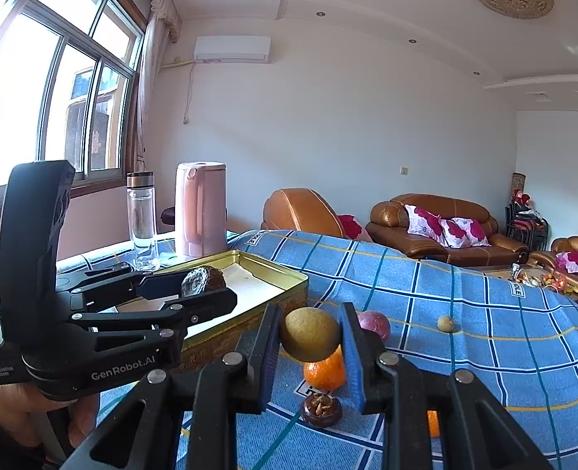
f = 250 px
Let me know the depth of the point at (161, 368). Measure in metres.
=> Looks like 0.096 metres.
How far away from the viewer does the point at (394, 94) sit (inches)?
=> 99.7 inches from the camera.
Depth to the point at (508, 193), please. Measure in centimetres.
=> It's roughly 309.6 centimetres from the lens.
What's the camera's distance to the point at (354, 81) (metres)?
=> Somewhere near 2.442 metres.
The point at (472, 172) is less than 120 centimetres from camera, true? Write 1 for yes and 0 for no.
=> 0
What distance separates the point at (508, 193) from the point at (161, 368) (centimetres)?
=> My estimate is 491.7 centimetres.
